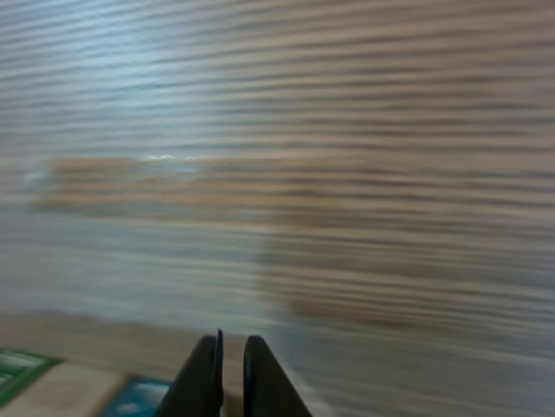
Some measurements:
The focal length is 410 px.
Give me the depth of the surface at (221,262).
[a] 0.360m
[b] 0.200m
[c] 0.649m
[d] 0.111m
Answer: d
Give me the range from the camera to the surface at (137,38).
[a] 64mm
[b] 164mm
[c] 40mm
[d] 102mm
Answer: d
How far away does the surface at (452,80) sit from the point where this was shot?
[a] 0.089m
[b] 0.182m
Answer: a
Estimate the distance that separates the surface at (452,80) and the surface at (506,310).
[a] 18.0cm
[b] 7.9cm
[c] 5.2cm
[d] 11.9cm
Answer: c
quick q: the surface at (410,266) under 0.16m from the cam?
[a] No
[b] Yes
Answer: b
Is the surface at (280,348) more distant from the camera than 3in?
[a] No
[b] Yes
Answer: b
